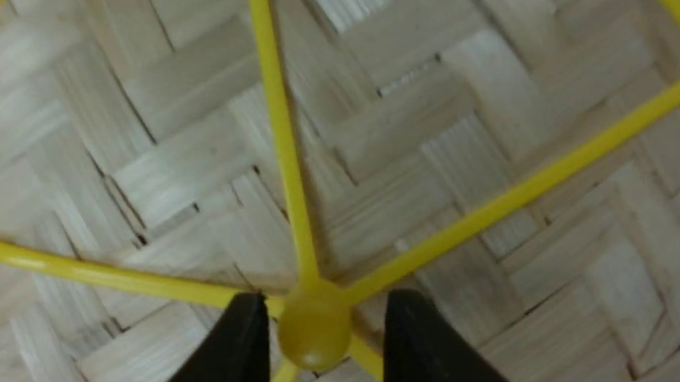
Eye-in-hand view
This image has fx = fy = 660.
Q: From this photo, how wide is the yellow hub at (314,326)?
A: 0.6 inches.
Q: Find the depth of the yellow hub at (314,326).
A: 5.0 inches.
